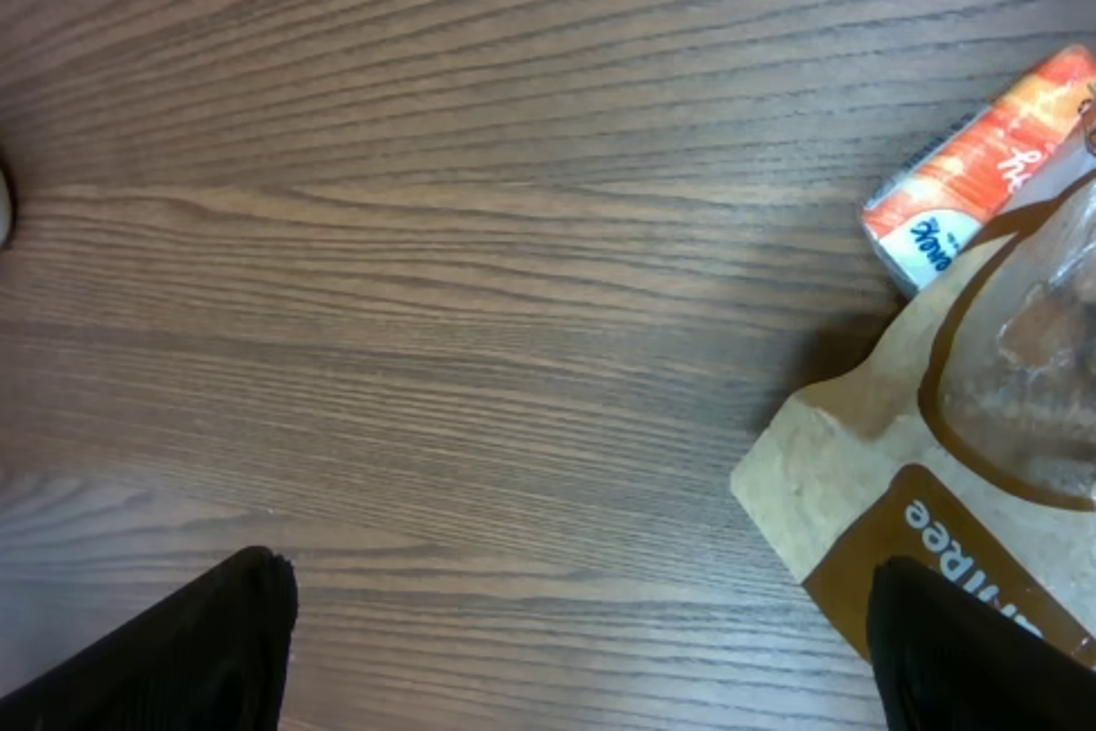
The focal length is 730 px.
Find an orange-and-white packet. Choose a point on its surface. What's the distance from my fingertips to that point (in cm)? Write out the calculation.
Where the fingertips would meet: pixel (593, 590), depth ~ 9.5 cm
Orange-and-white packet: pixel (925, 213), depth ~ 22.2 cm
Forward = object depth - fingertip depth = 22.2 - 9.5 = 12.7 cm
Right of the fingertips ~ 10.1 cm
Down from the fingertips ~ -6.8 cm
Straight-line distance = sqrt(forward**2 + right**2 + down**2) = sqrt(12.7**2 + 10.1**2 + (-6.8)**2) = 17.6 cm
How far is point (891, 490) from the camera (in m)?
0.21
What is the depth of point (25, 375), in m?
0.41
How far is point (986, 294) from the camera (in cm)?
20.9
